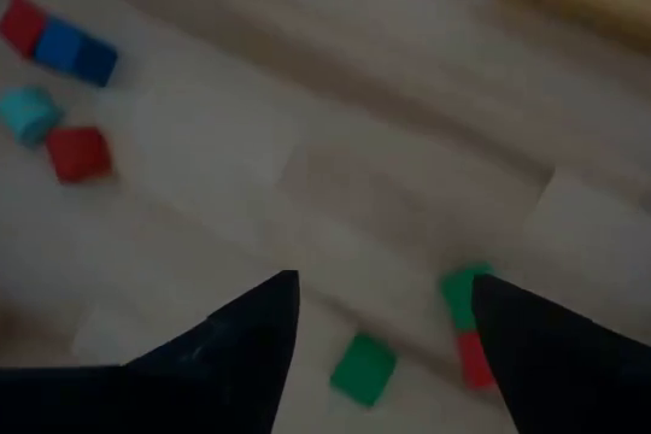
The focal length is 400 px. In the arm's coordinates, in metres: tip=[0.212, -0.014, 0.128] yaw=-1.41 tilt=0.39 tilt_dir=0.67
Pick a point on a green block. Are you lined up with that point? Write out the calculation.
Green block: pixel (364, 369)
Going straight down, the gripper lands at: (413, 243)
Gap right in the image ≈ -0.027 m
Gap up in the image ≈ -0.076 m
Image right, in the arm's axes = (cos(yaw), sin(yaw)) = (cos(-1.41), sin(-1.41)) = (0.160, -0.987)
Image up, in the arm's axes = (-sin(yaw), cos(yaw)) = (0.987, 0.160)
Move = gap right * image right + gap up * image up = -0.027 * (0.160, -0.987) + (-0.076) * (0.987, 0.160) = (-0.079, 0.014) m
Target = tip + move = (0.212, -0.014) + (-0.079, 0.014) = (0.133, 0.000) m
Distance to move = sqrt((-0.079)^2 + 0.014^2) = 0.080 m
Lined up (within 0.02 m)? 0.080 >= 0.02, so no
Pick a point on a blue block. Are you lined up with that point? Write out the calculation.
Blue block: pixel (77, 54)
Going straight down, the gripper lands at: (413, 243)
Gap right in the image ≈ -0.218 m
Gap up in the image ≈ 0.123 m
Image right, in the arm's axes = (cos(yaw), sin(yaw)) = (cos(-1.41), sin(-1.41)) = (0.160, -0.987)
Image up, in the arm's axes = (-sin(yaw), cos(yaw)) = (0.987, 0.160)
Move = gap right * image right + gap up * image up = -0.218 * (0.160, -0.987) + 0.123 * (0.987, 0.160) = (0.087, 0.235) m
Target = tip + move = (0.212, -0.014) + (0.087, 0.235) = (0.299, 0.221) m
Distance to move = sqrt(0.087^2 + 0.235^2) = 0.251 m
Lined up (within 0.02 m)? 0.251 >= 0.02, so no
